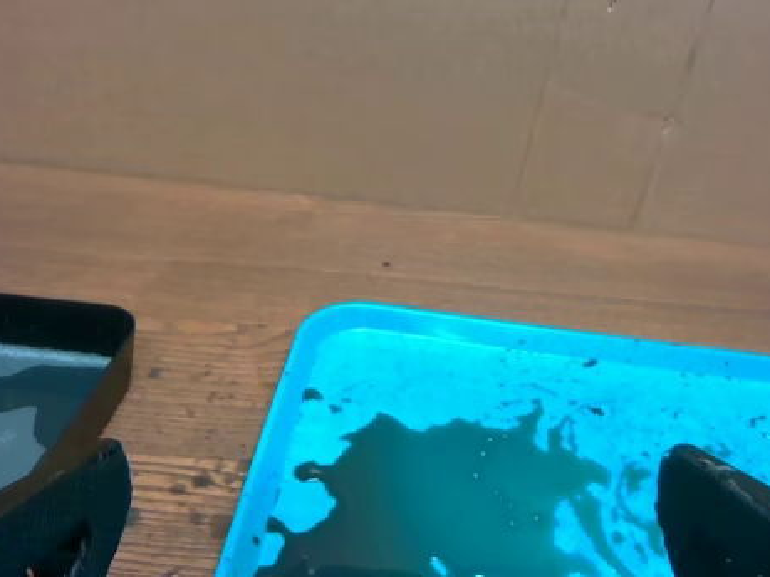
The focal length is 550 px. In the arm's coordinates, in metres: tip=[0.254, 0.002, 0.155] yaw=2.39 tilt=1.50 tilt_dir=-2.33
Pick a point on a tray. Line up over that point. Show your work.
Tray: pixel (468, 435)
Spot straight below the gripper: below the picture
Error right in the picture: about 0.067 m
Error up in the picture: about 0.168 m
Picture right, in the arm's axes = (cos(yaw), sin(yaw)) = (cos(2.39), sin(2.39)) = (-0.731, 0.683)
Picture up, in the arm's axes = (-sin(yaw), cos(yaw)) = (-0.683, -0.731)
Move = error right * picture right + error up * picture up = 0.067 * (-0.731, 0.683) + 0.168 * (-0.683, -0.731) = (-0.164, -0.077) m
Target = tip + move = (0.254, 0.002) + (-0.164, -0.077) = (0.090, -0.075) m
Length of the move = sqrt((-0.164)^2 + (-0.077)^2) = 0.181 m
Lined up before the move (within 0.02 m)? 0.181 >= 0.02, so no
